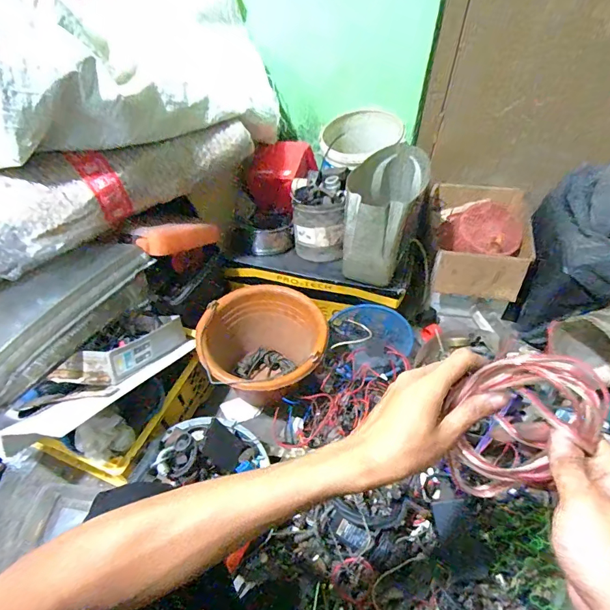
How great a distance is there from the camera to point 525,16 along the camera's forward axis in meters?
0.901

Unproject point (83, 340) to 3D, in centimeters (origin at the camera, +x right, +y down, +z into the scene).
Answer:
(-36.6, 6.1, 65.4)

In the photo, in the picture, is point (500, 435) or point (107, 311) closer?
point (500, 435)

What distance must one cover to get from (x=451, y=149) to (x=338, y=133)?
28.3 centimetres

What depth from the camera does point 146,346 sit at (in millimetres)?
689

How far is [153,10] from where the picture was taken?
2.827ft

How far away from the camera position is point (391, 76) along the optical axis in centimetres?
98.7

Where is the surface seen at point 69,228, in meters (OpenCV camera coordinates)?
(-0.366, -0.114, 0.640)

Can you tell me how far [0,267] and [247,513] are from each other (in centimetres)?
58.3

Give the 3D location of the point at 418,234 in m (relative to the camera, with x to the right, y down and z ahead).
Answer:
(0.249, -0.150, 0.965)

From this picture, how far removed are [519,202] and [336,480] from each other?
100.2cm

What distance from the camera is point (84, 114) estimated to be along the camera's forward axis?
62.2 cm

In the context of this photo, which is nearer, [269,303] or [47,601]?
[47,601]

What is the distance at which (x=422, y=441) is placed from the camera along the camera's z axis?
297 mm

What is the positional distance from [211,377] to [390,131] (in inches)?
25.52

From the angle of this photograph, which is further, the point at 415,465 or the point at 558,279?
the point at 558,279

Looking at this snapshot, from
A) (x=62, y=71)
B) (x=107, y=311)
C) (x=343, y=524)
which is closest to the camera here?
(x=62, y=71)

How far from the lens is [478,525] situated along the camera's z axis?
619mm

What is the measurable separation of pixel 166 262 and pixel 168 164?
0.167m

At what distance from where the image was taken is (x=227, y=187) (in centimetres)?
83.1

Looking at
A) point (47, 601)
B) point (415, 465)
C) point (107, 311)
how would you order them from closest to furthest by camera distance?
point (47, 601)
point (415, 465)
point (107, 311)

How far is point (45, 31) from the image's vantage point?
1.829ft

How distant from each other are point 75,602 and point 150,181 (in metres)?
0.650
